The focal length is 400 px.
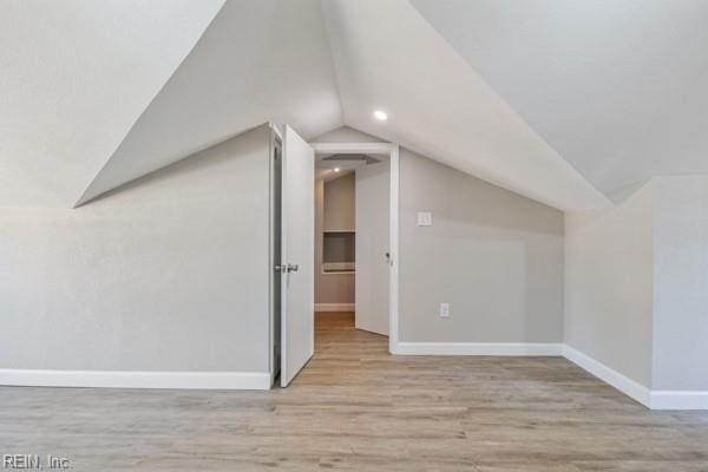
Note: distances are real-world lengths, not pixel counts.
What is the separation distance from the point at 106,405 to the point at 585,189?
136 inches

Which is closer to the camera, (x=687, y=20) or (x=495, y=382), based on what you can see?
(x=687, y=20)

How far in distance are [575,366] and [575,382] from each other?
16.7 inches

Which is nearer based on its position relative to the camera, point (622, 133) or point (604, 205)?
point (622, 133)

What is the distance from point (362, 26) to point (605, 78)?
1167mm

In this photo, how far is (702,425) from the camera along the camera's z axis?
2.26 metres

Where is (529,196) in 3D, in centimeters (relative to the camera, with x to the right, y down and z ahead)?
(155, -35, 351)

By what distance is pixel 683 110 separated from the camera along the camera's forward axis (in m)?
1.98

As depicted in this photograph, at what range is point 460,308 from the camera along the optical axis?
3664 mm

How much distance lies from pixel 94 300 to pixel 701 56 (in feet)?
12.2

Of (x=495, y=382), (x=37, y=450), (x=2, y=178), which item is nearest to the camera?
(x=37, y=450)

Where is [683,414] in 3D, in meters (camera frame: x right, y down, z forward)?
(1.98, 1.07, 2.38)

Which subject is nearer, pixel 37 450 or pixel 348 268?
pixel 37 450

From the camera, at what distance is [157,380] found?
111 inches

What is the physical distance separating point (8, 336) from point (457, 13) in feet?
11.5

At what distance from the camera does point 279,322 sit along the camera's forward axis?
3135 millimetres

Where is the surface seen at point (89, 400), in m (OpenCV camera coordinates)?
(-1.72, 1.07, 2.58)

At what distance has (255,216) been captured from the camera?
2.85 meters

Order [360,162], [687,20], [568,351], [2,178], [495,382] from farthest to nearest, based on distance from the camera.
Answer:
[360,162] → [568,351] → [495,382] → [2,178] → [687,20]

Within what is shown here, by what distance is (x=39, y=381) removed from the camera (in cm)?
280

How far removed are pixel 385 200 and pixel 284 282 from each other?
6.62 ft

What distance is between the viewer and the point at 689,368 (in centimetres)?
246

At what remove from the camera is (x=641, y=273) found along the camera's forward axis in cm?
257
